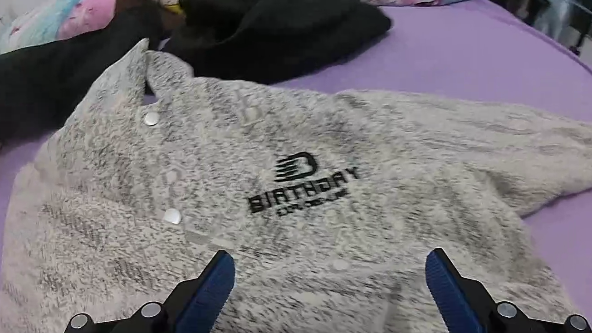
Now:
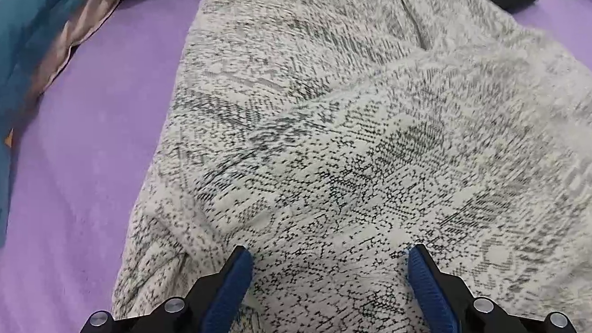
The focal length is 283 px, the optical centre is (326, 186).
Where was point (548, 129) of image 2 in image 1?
hidden
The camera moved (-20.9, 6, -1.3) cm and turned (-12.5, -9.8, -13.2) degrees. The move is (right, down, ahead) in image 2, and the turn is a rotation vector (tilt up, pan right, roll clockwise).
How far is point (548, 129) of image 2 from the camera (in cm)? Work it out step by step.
Match in image 1: hidden, so can't triangulate
Depth by eye ≈ 15.5 cm
